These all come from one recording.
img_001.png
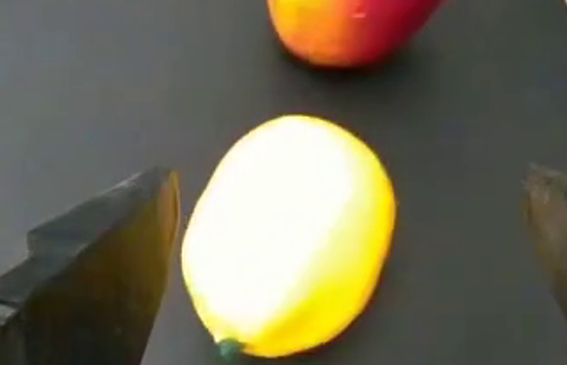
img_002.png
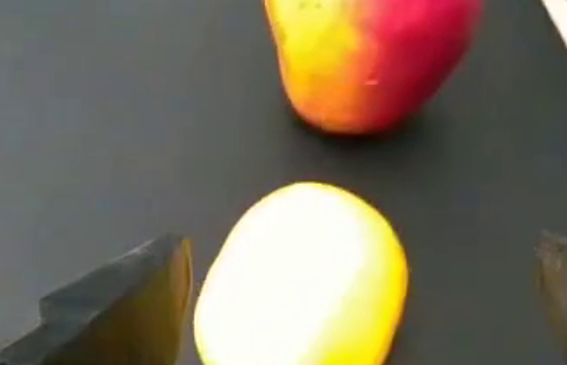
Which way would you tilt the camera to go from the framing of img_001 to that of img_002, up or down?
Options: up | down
up
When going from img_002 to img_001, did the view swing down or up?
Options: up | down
down
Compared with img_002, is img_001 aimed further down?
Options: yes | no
yes
